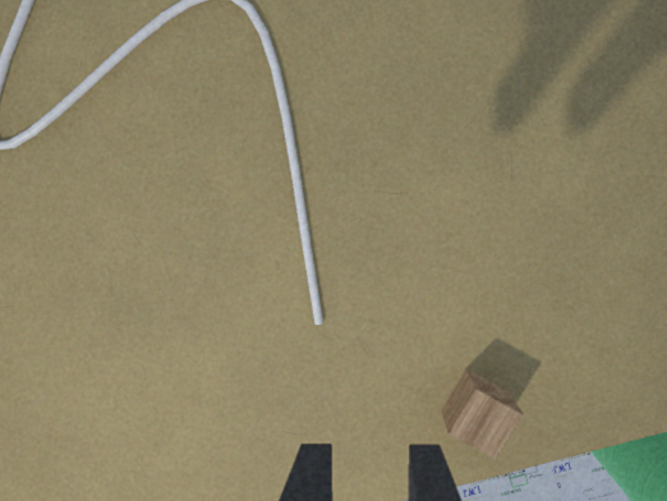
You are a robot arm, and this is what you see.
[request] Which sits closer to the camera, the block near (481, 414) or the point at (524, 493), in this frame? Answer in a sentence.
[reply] In this photo, of the block near (481, 414) and the point at (524, 493), the one closer to the camera is the block near (481, 414).
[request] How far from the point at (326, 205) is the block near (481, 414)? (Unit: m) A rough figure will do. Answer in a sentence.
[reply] The actual distance between the block near (481, 414) and the point at (326, 205) is close to 0.14 meters.
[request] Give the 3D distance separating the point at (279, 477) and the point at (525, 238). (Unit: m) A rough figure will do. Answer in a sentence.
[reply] Going straight from the point at (279, 477) to the point at (525, 238) covers 0.20 meters.
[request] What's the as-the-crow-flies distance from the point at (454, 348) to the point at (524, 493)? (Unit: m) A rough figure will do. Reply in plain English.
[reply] Straight-line distance, the point at (454, 348) to the point at (524, 493): 1.06 meters.
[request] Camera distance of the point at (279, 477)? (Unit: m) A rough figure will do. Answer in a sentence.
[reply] The distance from the camera to the point at (279, 477) is 0.31 meters.
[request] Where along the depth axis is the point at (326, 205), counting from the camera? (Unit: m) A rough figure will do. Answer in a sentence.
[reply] Seen from the camera, the point at (326, 205) lies at a depth of 0.29 meters.
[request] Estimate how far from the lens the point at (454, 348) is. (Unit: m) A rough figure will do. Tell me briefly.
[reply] The scene depth at the point at (454, 348) is 0.29 meters.
